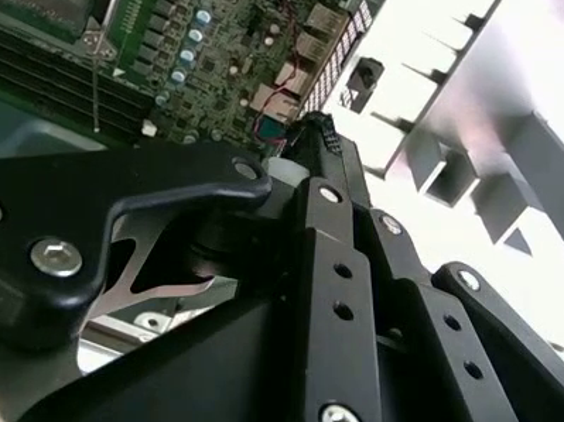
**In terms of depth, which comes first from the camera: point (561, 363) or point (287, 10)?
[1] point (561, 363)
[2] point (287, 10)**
[1]

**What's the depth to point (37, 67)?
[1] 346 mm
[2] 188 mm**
[1]

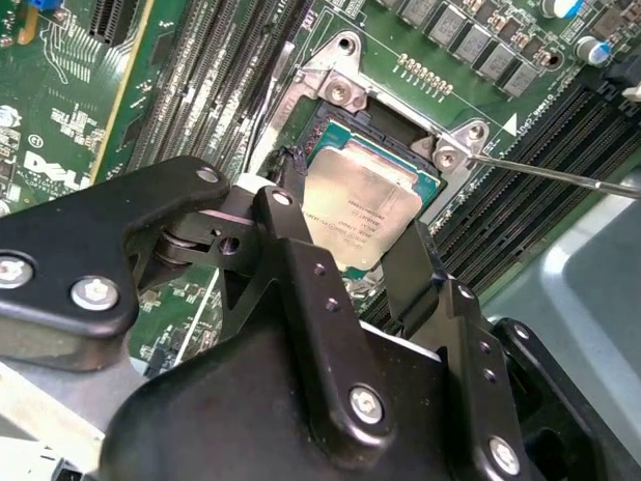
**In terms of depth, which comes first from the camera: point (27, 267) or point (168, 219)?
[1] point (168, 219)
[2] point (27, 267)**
[2]

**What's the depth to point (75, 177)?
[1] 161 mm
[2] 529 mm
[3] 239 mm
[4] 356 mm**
[1]

